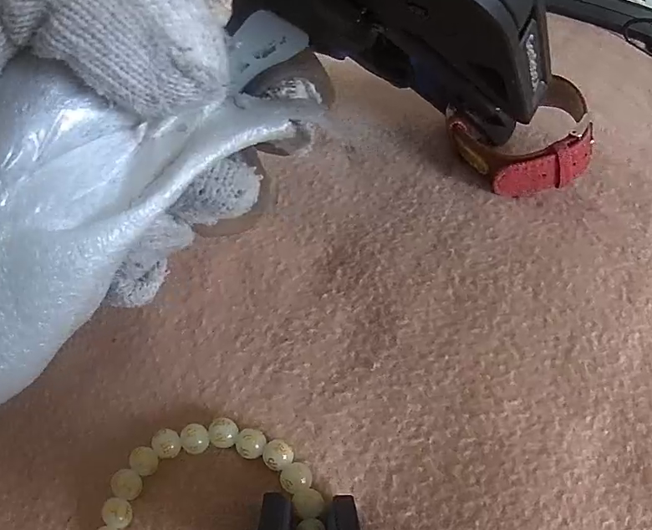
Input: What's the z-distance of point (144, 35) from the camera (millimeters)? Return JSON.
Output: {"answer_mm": 76}
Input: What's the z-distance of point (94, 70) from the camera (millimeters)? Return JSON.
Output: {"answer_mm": 77}
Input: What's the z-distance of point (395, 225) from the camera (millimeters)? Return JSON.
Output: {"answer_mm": 174}
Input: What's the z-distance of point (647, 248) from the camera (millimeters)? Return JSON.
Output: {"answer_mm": 171}
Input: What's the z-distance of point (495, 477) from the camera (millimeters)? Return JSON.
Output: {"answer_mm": 117}
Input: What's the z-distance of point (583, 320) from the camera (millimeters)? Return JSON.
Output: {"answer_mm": 148}
